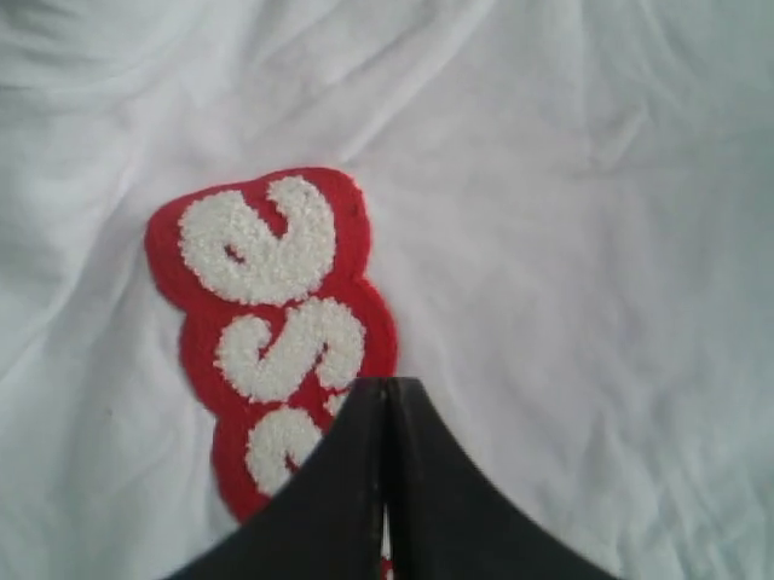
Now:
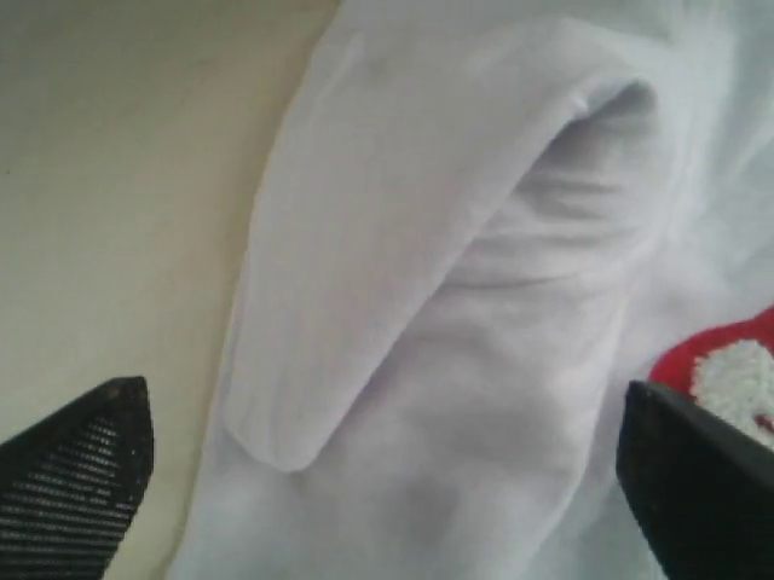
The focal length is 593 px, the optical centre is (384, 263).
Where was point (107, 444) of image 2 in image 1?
on the gripper
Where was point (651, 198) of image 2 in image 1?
[121, 35]
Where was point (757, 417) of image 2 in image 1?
[221, 249]
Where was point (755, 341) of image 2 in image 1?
[236, 191]
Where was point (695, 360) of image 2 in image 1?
[188, 202]
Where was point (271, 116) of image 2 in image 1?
out of view
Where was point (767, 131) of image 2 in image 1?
[301, 35]
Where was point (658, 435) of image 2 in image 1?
on the gripper
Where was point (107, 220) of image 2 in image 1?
out of view
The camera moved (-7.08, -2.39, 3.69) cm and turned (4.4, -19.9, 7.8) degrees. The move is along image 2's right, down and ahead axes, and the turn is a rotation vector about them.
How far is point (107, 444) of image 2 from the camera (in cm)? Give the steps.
In image 1: it moves with the camera, so can't triangulate
Depth ≈ 10.1 cm
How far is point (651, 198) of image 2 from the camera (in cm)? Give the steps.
In image 1: (121, 35)
Lens distortion: small
Without the rotation = (121, 35) rotated by (-4.4, 19.9, -7.8) degrees = (323, 124)
Shift in x = 323 - 651 = -328 px
Pixels from centre = 323 - 384 = -61 px
Depth = (focal length × move right - pixels from centre × move ahead) / shift = (593 × (-7.08) - (-61) × 3.69) / (-328) = (-4198.44 - (-225.09)) / (-328) = -3973.35 / (-328) = 12.1 cm
